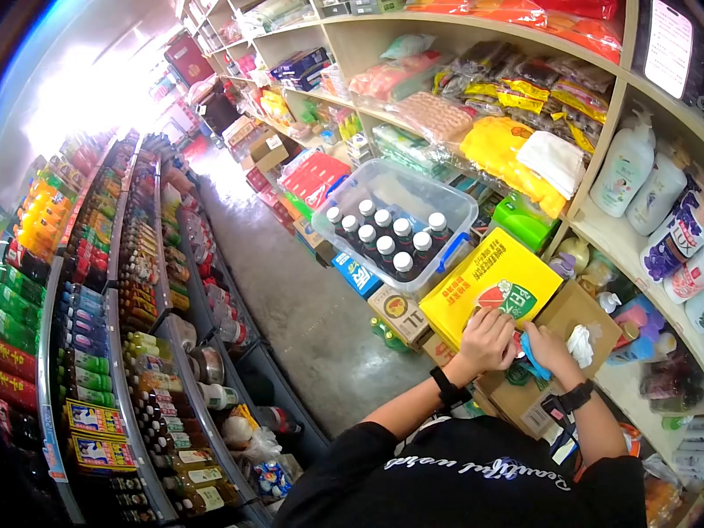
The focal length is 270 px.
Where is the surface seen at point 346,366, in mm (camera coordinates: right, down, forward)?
(-41, 617, 1556)

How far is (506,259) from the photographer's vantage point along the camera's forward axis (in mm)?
518

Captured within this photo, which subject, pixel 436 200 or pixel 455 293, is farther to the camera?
pixel 436 200

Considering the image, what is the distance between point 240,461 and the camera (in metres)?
0.80

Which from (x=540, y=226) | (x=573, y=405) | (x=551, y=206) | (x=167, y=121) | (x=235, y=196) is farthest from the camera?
(x=167, y=121)

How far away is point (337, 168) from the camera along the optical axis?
107.7cm

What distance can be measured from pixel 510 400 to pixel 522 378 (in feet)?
0.19

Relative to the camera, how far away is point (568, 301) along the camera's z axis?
18.01 inches

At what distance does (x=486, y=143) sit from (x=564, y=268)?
1.222ft

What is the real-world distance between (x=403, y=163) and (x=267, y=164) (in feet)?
3.49

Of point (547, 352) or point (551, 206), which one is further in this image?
point (551, 206)

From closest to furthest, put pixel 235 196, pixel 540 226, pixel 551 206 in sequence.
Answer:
pixel 551 206 → pixel 540 226 → pixel 235 196

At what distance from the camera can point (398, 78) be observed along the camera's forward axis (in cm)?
67.3

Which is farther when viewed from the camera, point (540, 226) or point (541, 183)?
point (540, 226)

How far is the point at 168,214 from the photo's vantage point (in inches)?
71.57

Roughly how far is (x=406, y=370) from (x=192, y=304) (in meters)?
1.34

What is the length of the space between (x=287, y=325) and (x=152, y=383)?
1124 millimetres

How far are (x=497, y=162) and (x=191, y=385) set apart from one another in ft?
4.03

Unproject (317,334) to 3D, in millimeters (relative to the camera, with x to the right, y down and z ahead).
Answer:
(-225, 446, 1669)

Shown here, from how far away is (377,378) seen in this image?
1.44 metres

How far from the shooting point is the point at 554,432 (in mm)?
437

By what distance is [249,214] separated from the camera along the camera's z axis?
238.8cm

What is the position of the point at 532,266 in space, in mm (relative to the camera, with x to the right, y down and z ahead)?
(387, 5, 487)
